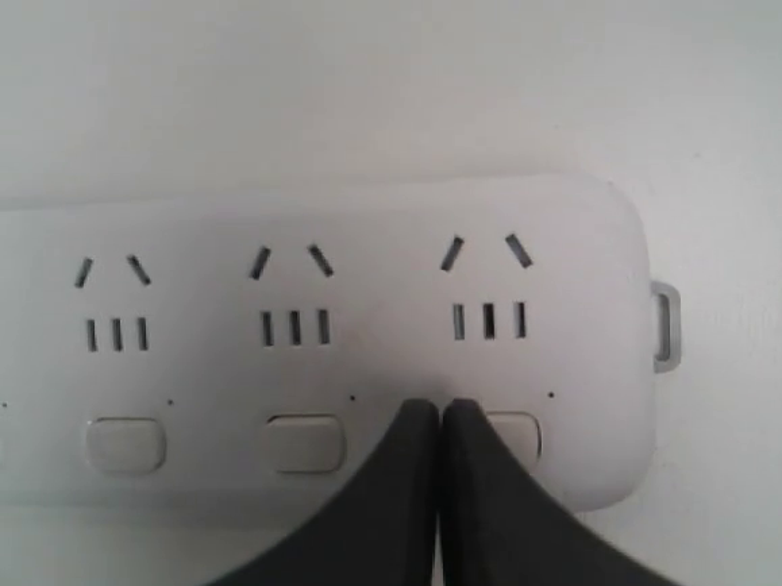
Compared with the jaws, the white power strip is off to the left.
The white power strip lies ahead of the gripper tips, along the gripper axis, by 1 inch.
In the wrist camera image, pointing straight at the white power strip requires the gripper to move up.
